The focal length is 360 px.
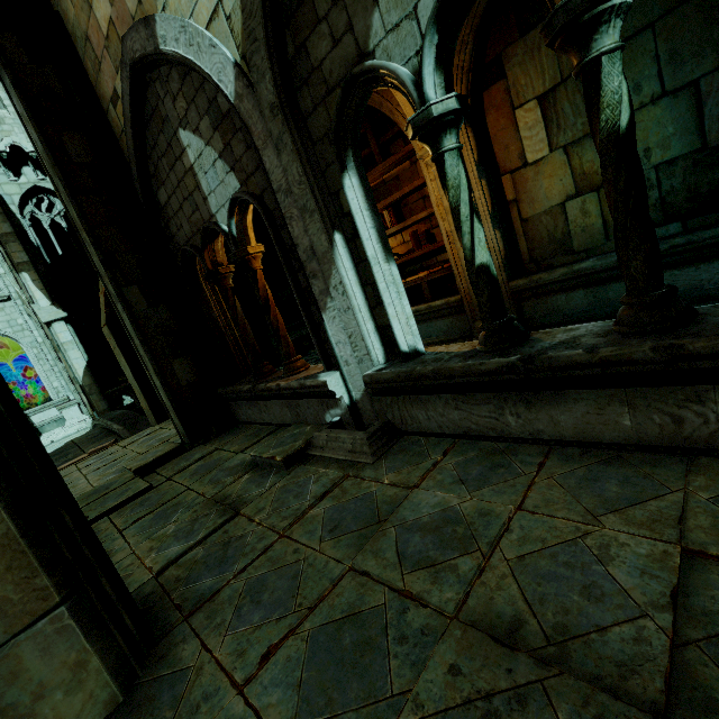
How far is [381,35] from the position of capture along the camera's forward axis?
2.63m

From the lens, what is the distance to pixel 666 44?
414cm

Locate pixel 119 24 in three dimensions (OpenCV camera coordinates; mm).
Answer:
(-3107, -4343, 4656)

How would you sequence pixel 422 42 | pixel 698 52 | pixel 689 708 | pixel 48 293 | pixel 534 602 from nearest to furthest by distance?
pixel 689 708 < pixel 534 602 < pixel 422 42 < pixel 698 52 < pixel 48 293

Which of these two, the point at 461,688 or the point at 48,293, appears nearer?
the point at 461,688

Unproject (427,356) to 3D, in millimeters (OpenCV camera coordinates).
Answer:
(656, -27, 3469)

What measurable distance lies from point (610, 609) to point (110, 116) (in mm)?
8317

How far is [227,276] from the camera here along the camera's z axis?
5598mm

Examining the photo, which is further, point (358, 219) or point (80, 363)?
point (80, 363)

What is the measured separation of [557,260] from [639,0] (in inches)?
118

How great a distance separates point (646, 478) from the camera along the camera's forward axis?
7.06 feet

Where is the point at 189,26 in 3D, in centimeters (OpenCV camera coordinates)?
(-177, -347, 374)

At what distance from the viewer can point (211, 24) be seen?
11.8 ft

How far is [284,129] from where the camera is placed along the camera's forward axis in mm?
3418

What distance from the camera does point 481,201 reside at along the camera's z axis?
566 cm

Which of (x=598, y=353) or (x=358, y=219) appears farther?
(x=358, y=219)

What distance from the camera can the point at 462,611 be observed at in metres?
1.76

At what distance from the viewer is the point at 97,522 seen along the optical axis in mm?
4598

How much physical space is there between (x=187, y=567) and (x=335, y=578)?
1457 millimetres

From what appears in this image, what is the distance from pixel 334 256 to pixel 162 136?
367 centimetres

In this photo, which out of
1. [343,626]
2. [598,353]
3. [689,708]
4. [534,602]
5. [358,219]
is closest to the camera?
[689,708]

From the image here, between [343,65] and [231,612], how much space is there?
4114 millimetres

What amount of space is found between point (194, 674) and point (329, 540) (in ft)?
3.41
